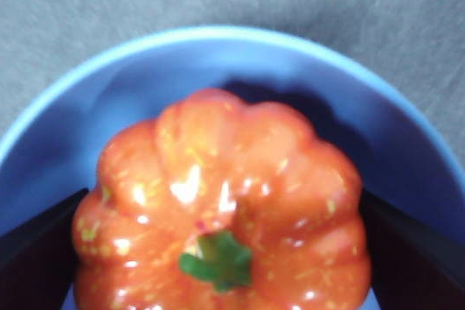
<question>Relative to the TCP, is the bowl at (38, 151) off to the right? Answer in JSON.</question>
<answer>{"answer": false}</answer>
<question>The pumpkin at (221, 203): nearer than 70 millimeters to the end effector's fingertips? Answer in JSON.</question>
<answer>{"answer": true}</answer>
